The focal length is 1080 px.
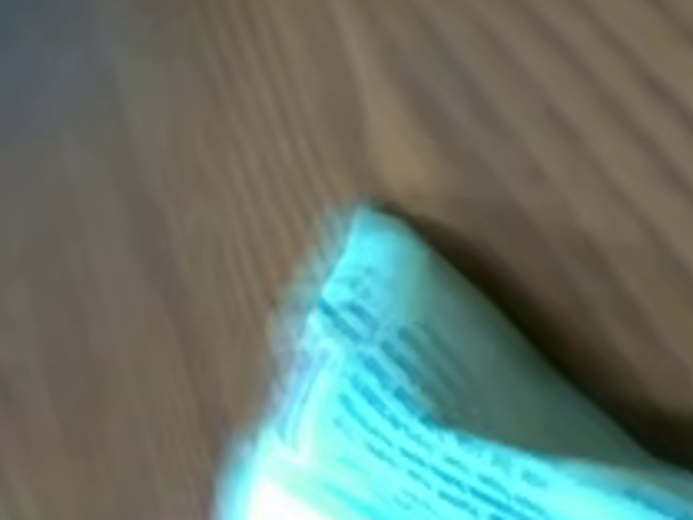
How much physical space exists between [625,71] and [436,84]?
0.038 metres

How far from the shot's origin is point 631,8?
128mm

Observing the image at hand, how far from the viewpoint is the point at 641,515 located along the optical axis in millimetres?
93

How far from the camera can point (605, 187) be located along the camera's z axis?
0.129m

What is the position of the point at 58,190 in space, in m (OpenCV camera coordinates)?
(-0.068, -0.017, 0.285)

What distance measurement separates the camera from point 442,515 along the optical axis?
0.113 metres

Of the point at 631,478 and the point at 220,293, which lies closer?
the point at 631,478

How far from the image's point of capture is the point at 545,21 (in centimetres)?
14.1

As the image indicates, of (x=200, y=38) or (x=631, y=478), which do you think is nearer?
(x=631, y=478)

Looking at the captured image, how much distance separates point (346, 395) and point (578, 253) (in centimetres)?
3.3

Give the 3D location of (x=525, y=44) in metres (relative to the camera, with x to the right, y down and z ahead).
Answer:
(0.024, -0.029, 0.144)

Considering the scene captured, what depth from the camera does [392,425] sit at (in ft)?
0.394

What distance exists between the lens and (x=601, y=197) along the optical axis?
0.424ft

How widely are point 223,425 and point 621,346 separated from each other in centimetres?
9.8

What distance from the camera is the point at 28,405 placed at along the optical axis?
0.291 m

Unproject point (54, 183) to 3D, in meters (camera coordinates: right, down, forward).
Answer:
(-0.070, -0.018, 0.287)

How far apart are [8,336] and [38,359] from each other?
2.4 cm

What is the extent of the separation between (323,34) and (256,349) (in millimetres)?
56

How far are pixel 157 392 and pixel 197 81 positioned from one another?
0.207ft

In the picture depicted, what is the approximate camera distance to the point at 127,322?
0.244 m
